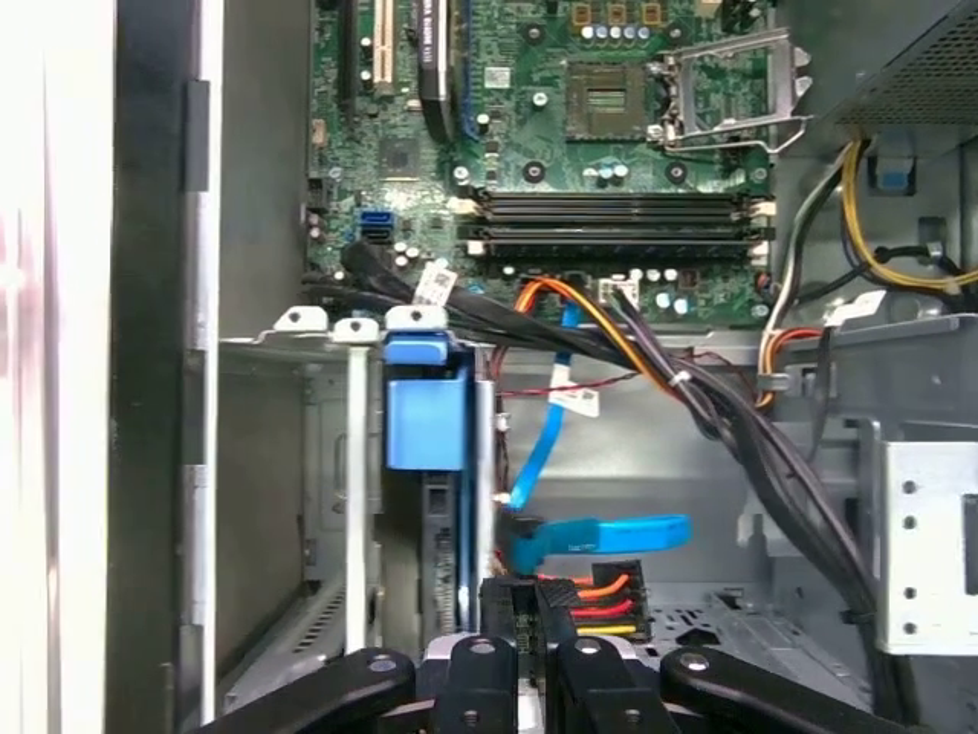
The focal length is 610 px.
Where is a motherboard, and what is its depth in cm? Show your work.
Pixel: (491, 133)
Edges: (309, 164), (769, 164)
Apparent size = 769 − 309 = 460 px
True size ≈ 24.2 cm
Depth = focal length × true size / apparent size = 610 × 24.2 / 460 = 32.1 cm
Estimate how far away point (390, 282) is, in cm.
25.8
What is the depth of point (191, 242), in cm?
16.7
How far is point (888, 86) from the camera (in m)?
0.252
